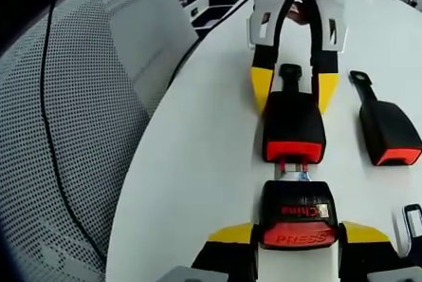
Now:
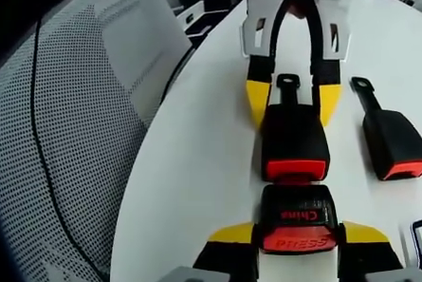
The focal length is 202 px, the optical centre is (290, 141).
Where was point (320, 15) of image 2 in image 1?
[319, 11]
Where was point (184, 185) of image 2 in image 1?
[188, 165]
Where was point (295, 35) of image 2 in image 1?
[297, 30]
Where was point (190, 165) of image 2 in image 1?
[194, 147]
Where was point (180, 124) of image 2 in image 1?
[186, 109]
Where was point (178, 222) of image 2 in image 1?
[181, 199]
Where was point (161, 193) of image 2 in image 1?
[166, 172]
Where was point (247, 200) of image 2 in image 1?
[247, 179]
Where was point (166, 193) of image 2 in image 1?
[171, 172]
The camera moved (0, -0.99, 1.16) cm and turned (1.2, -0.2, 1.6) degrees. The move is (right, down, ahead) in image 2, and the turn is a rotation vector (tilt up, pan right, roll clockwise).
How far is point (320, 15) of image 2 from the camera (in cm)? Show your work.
In image 1: (319, 11)
Lens distortion: too large to triangulate
Depth: about 15.1 cm
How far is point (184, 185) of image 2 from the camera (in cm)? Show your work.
In image 1: (188, 165)
Lens distortion: too large to triangulate
Depth: about 14.6 cm
